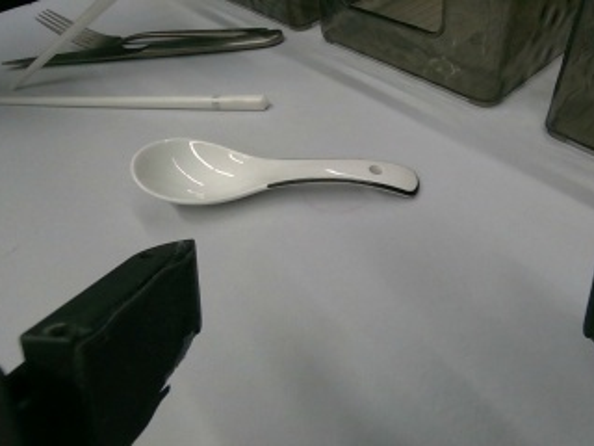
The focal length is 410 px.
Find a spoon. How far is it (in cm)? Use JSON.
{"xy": [188, 171], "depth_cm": 20.1}
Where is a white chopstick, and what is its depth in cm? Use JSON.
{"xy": [245, 103], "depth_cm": 24.6}
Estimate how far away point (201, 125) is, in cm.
24.6
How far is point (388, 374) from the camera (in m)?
0.133
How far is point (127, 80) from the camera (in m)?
0.298
